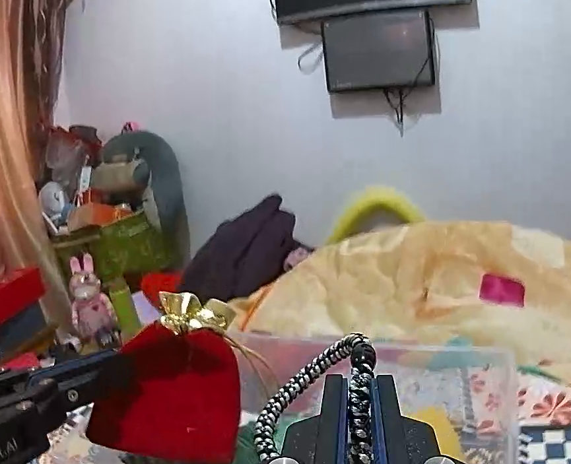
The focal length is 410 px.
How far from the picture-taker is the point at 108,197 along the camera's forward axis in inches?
71.04

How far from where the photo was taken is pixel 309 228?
1732 mm

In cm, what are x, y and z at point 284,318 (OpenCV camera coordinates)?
(-0.4, 15.7, 73.6)

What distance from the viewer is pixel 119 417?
0.559 feet

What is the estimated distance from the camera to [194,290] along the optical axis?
93.3cm

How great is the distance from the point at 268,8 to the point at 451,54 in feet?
2.454

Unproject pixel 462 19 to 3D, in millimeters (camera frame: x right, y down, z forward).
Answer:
(601, -808, 1256)

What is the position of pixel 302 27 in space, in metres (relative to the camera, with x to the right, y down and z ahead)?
(0.036, -0.822, 1.494)

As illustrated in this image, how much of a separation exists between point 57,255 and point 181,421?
1.829 m

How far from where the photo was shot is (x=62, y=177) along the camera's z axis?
6.105ft

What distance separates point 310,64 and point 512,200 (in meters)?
0.943

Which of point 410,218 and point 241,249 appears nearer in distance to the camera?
point 241,249

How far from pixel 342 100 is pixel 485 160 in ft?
1.934

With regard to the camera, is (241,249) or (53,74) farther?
(53,74)

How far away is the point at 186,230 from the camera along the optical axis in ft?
6.465

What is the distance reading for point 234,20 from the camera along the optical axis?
5.192 feet

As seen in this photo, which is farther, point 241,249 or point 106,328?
point 106,328

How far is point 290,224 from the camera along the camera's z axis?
107.7 centimetres

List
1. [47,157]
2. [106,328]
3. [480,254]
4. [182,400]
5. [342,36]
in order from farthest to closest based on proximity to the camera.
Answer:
[47,157] → [342,36] → [106,328] → [480,254] → [182,400]

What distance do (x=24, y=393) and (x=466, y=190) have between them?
1541mm

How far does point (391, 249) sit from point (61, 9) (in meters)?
2.248

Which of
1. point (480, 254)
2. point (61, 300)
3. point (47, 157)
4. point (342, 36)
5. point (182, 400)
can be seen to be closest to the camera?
point (182, 400)

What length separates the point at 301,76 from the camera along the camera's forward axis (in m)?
1.556
